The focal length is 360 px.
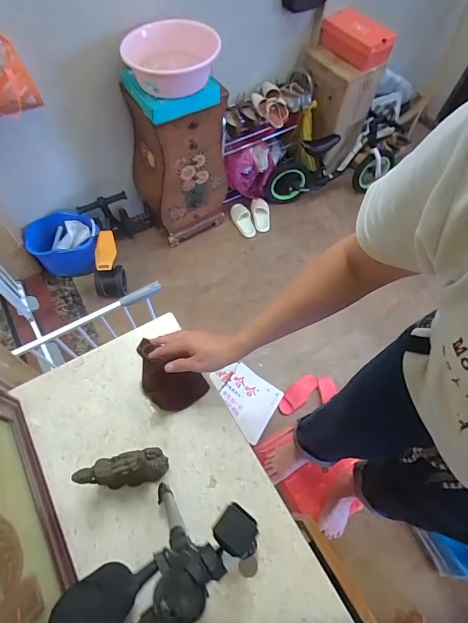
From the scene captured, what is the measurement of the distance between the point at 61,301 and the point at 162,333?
138.1 centimetres

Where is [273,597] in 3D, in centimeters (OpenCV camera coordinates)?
(5.4, 42.4, 55.6)

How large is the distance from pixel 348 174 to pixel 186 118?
1110 millimetres

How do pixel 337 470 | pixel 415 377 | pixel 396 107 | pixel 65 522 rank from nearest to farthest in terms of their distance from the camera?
1. pixel 415 377
2. pixel 65 522
3. pixel 337 470
4. pixel 396 107

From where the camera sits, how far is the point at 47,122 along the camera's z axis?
54.86 inches

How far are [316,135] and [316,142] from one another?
0.147 m

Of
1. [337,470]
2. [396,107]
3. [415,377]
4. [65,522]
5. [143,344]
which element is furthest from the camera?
[396,107]

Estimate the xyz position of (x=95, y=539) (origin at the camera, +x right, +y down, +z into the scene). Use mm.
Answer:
(-223, 362, 562)

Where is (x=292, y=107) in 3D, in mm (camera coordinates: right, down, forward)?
(289, -1042, 1812)

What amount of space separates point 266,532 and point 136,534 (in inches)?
8.21

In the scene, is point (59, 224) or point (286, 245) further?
point (286, 245)

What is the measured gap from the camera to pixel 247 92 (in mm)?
1723

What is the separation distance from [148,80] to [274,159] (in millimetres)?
1017

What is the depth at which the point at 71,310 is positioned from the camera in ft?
6.060

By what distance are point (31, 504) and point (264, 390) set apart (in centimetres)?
110.9

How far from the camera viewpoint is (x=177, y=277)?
2007 mm

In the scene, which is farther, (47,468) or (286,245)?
(286,245)

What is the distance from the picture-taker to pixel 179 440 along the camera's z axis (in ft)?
2.090

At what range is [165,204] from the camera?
5.793ft

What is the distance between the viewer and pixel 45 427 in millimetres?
624

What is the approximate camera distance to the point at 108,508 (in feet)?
1.914

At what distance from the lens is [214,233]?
6.909ft

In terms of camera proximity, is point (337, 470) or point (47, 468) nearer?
point (47, 468)
